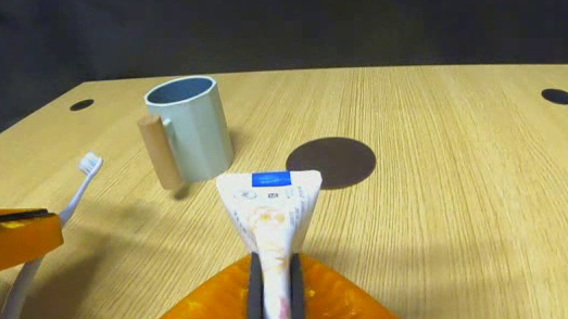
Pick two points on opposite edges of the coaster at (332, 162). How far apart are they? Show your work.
Physical size ≈ 9.2 cm
Edges: (286, 163), (375, 163)
Size in pixels = 375 - 286 = 89 px
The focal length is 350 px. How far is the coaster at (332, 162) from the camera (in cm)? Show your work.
Distance from the camera = focal length × physical size / size in pixels = 350 × 9.2 / 89 = 36.2 cm
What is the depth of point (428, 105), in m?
0.418
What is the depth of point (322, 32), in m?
0.548
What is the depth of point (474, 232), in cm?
22.2
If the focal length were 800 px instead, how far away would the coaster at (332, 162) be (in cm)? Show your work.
Distance from the camera = focal length × physical size / size in pixels = 800 × 9.2 / 89 = 82.7 cm
